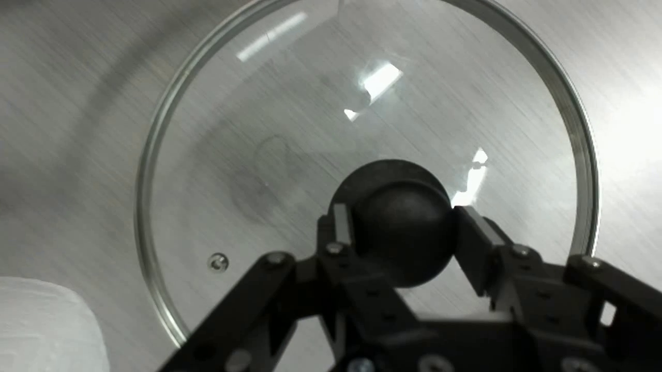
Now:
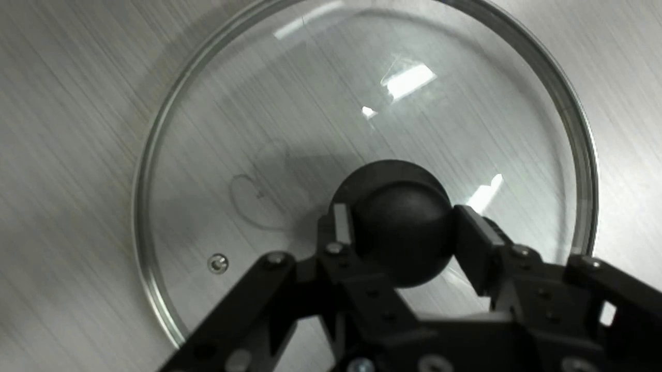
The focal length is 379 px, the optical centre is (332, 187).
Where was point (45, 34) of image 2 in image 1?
[154, 87]
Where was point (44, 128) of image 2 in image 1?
[168, 156]
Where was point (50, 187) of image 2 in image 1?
[181, 198]
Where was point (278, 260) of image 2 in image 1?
on the gripper
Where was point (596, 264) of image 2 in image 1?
on the gripper
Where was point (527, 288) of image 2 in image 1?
on the gripper
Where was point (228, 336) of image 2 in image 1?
on the gripper
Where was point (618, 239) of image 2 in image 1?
[631, 167]
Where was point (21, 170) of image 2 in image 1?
[159, 190]
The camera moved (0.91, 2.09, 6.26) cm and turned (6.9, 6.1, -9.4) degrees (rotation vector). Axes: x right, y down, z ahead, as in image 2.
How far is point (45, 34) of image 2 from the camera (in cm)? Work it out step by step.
Match in image 1: (154, 87)
Lens distortion: small
Without the rotation = (154, 87) rotated by (-6.9, -6.1, 9.4) degrees = (124, 99)
Parallax in x = 124 - 45 = 79 px
Pixels from centre = 124 - 332 = -208 px
Depth = (focal length × move right - pixels from centre × move ahead) / parallax = (379 × 0.91 - (-208) × 6.26) / 79 = (344.89 - (-1302.08)) / 79 = 1646.97 / 79 = 20.8 cm
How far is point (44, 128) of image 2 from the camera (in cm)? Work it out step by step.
Match in image 1: (168, 156)
Lens distortion: small
Without the rotation = (168, 156) rotated by (-6.9, -6.1, 9.4) degrees = (123, 170)
Parallax in x = 123 - 44 = 79 px
Pixels from centre = 123 - 332 = -209 px
Depth = (focal length × move right - pixels from centre × move ahead) / parallax = (379 × 0.91 - (-209) × 6.26) / 79 = (344.89 - (-1308.34)) / 79 = 1653.23 / 79 = 20.9 cm
